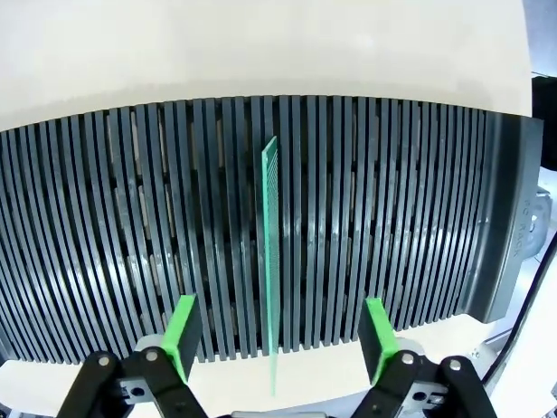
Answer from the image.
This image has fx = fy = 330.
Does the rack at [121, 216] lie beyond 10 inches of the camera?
No

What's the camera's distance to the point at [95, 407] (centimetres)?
7.0 centimetres

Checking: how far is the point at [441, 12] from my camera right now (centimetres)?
19.4 centimetres

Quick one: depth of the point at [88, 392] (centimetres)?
7.3 centimetres

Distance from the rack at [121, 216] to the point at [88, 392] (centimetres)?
11.8 centimetres

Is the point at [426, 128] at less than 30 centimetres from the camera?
Yes

